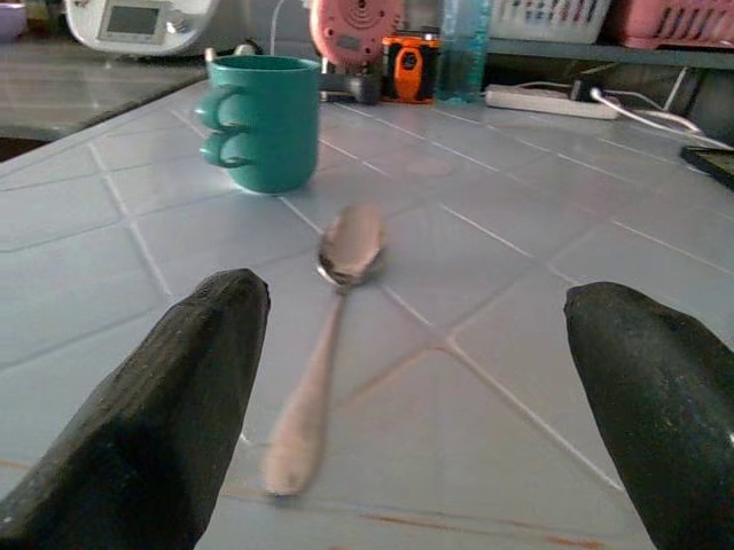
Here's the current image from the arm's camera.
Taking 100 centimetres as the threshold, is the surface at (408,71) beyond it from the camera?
No
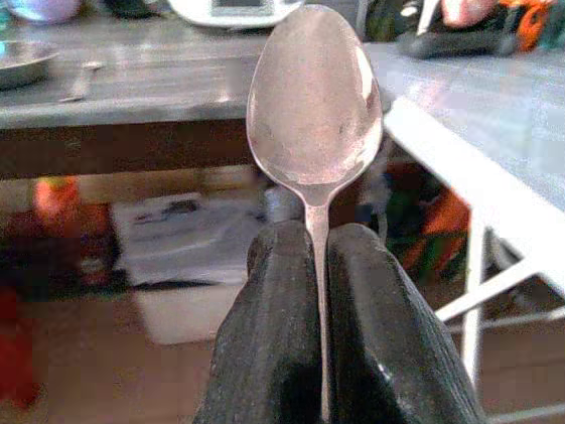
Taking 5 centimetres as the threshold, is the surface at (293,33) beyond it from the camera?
Yes
